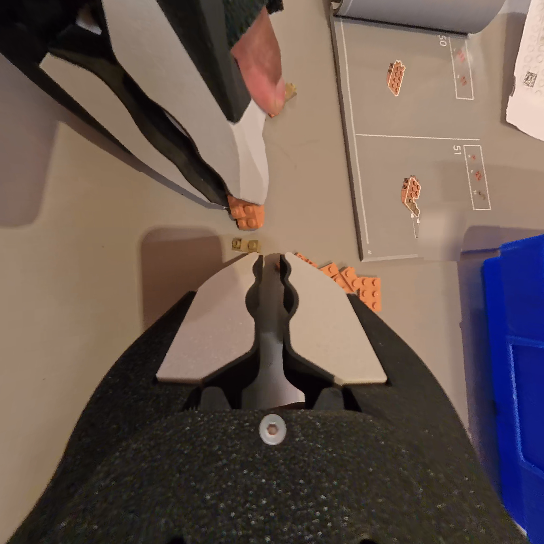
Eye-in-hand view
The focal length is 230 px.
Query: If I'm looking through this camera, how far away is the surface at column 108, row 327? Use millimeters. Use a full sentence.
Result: From where the picture was taken, the surface at column 108, row 327 is about 130 millimeters away.
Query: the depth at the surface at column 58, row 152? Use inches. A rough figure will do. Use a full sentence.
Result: The depth of the surface at column 58, row 152 is 5 inches.
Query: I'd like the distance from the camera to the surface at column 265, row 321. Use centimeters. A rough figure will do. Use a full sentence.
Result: The range from the camera to the surface at column 265, row 321 is 15 centimeters.
